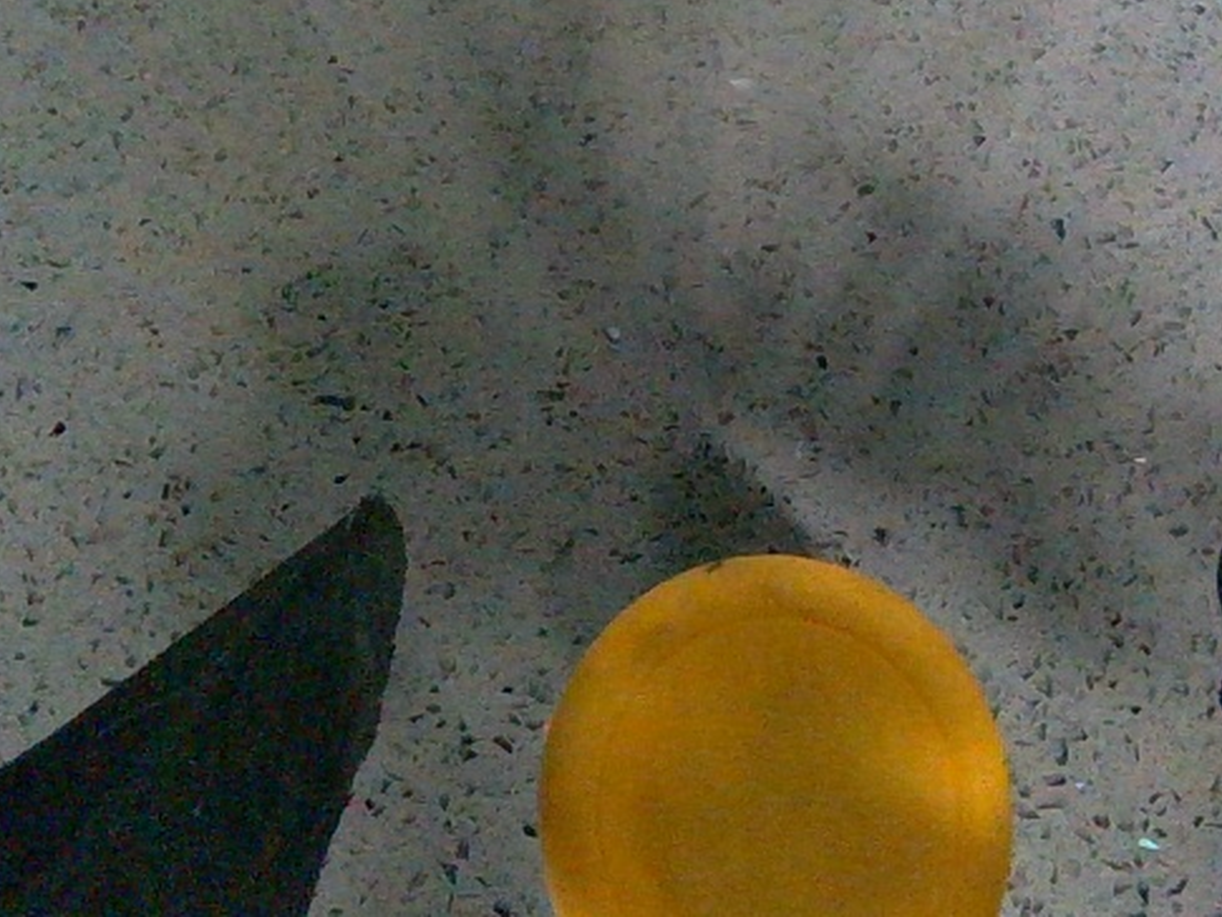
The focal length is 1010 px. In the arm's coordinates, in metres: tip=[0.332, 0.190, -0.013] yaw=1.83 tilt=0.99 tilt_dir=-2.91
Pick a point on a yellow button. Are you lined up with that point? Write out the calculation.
Yellow button: pixel (777, 744)
Going straight down, the gripper lands at: (748, 628)
Error right in the image ≈ -0.004 m
Error up in the image ≈ -0.021 m
Image right, in the arm's axes = (cos(yaw), sin(yaw)) = (cos(1.83), sin(1.83)) = (-0.256, 0.967)
Image up, in the arm's axes = (-sin(yaw), cos(yaw)) = (-0.967, -0.256)
Move = error right * image right + error up * image up = -0.004 * (-0.256, 0.967) + (-0.021) * (-0.967, -0.256) = (0.021, 0.002) m
Goal = tip + move = (0.332, 0.190) + (0.021, 0.002) = (0.353, 0.192) m
Distance to move = sqrt(0.021^2 + 0.002^2) = 0.021 m
Lined up (within 0.02 m)? 0.021 >= 0.02, so no
